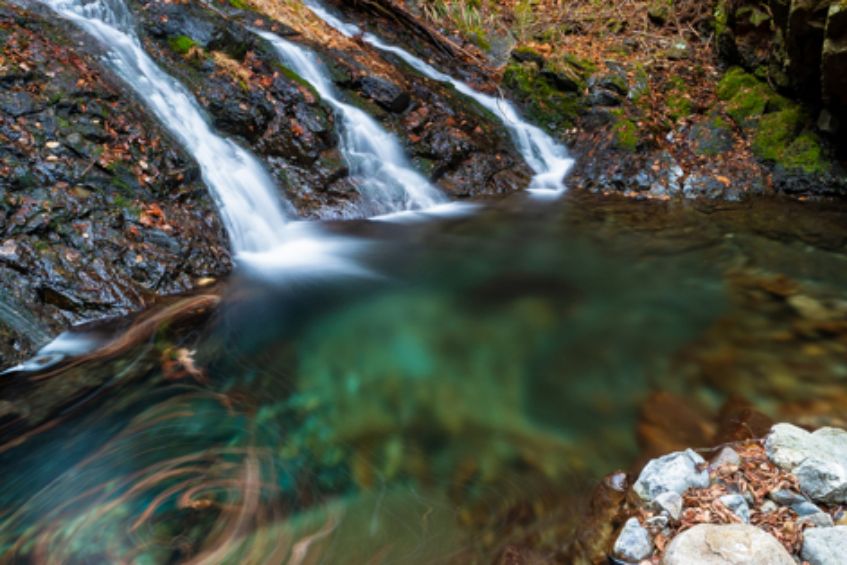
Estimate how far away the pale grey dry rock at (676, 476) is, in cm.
287.5
